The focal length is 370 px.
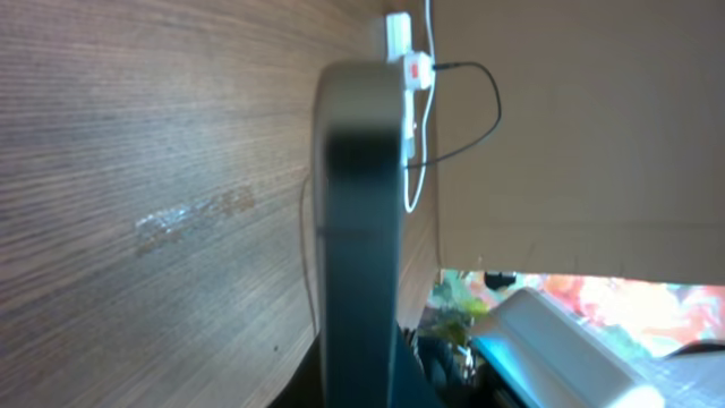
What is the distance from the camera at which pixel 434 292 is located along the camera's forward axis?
270.6 centimetres

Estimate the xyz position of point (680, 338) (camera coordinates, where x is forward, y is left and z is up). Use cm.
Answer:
(227.3, -198.4, -83.4)

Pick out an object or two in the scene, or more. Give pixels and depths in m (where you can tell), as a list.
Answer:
- socket (404, 57): 0.502 m
- black cable (499, 107)
- phone (360, 228): 0.050 m

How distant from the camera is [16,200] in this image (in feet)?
0.406

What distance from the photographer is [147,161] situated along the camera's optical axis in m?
0.170

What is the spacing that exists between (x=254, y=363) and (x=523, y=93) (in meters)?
0.815

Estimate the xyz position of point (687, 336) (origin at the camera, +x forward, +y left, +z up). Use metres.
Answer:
(2.259, -2.014, -0.814)

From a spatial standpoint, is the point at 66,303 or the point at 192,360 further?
the point at 192,360

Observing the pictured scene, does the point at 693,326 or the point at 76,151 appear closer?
the point at 76,151

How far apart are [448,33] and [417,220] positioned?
1.501 feet

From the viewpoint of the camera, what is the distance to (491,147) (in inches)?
35.13

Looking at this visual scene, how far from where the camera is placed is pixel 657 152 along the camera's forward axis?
0.779 metres

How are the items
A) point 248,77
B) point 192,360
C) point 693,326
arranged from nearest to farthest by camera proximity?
point 192,360, point 248,77, point 693,326

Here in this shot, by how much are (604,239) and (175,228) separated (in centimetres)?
95.7

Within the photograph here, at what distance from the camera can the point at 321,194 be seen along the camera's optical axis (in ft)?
0.161

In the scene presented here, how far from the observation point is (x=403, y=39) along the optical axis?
20.17 inches

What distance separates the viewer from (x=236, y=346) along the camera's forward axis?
0.229 m
